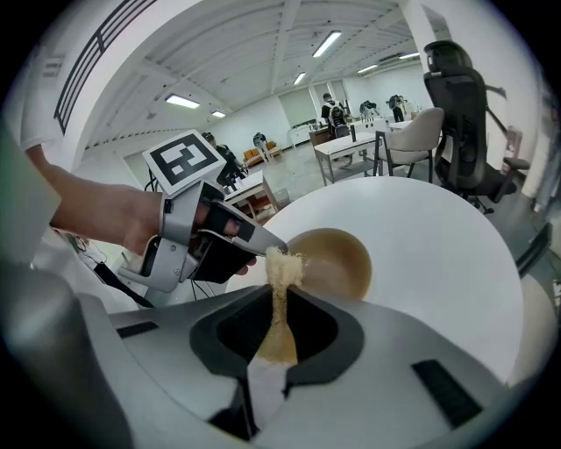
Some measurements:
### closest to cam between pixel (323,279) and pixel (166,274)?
pixel (166,274)

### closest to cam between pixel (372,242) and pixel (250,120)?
pixel (372,242)

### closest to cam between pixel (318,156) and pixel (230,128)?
pixel (318,156)

